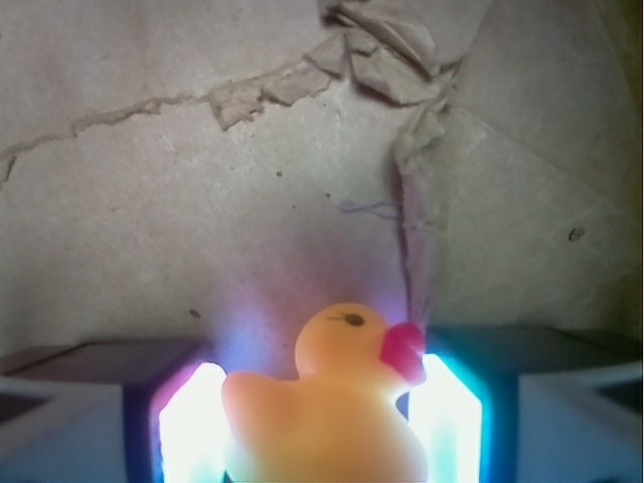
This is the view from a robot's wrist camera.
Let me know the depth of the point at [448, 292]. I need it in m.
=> 0.064 meters
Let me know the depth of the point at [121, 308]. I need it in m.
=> 0.064 meters
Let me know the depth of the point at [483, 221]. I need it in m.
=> 0.063 meters
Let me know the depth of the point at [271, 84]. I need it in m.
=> 0.061 meters
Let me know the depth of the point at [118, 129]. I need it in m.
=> 0.061 meters
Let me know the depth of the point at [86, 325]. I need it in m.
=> 0.064 meters
